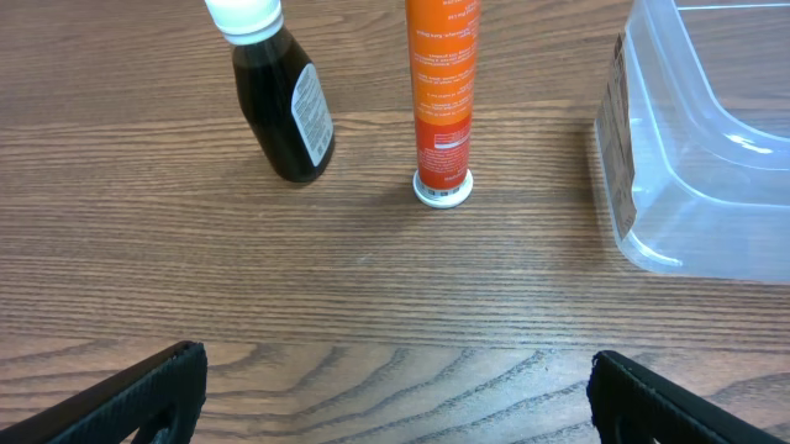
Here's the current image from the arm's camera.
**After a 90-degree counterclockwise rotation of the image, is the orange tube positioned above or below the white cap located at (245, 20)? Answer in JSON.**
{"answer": "above"}

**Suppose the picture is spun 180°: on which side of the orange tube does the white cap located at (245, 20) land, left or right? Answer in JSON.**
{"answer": "right"}

